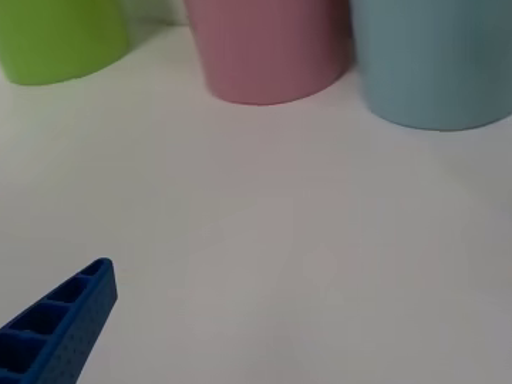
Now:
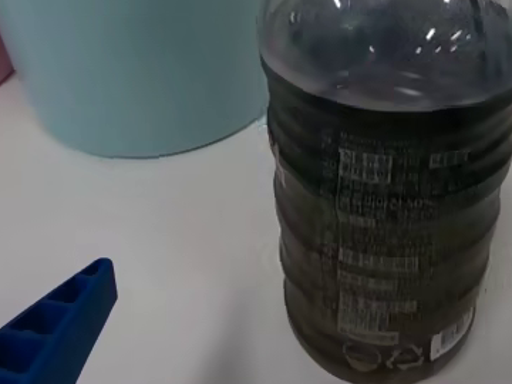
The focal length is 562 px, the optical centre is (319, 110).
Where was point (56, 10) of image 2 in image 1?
[403, 35]
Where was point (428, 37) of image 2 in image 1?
out of view
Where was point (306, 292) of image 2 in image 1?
out of view
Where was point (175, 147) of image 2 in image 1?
[453, 124]
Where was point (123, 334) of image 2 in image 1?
[431, 213]
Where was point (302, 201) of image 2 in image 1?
out of view
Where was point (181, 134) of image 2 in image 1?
[458, 116]
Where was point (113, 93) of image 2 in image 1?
[423, 85]
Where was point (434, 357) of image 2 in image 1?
out of view
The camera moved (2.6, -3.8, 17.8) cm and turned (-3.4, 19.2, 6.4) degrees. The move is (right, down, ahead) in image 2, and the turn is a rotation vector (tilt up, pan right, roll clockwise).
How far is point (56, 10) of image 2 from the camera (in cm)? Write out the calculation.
Same point in image 1: (403, 35)
Lens distortion: small
Corrected for the turn = (403, 35) rotated by (3.4, -19.2, -6.4) degrees = (202, 1)
Disparity in x = 202 - 56 = 146 px
Pixels from centre = 202 - 319 = -117 px
Depth = (focal length * move right - pixels from centre * move ahead) / disparity = (562 * 2.6 - (-117) * 17.8) / 146 = (1461.2 - (-2082.6)) / 146 = 3543.8 / 146 = 24.3 cm
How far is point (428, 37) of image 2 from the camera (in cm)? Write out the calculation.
Same point in image 1: out of view, so can't triangulate
Estimated depth: about 11.6 cm
